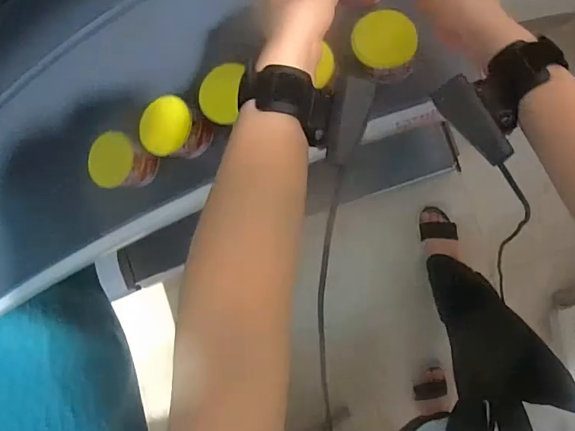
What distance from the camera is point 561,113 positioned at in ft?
0.831

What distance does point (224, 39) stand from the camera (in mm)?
566

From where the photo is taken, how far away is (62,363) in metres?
0.864

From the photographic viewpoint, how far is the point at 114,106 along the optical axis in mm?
626

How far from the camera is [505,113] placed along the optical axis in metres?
0.290

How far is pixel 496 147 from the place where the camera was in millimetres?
302

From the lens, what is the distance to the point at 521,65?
27.1cm

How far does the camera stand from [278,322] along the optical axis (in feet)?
0.880
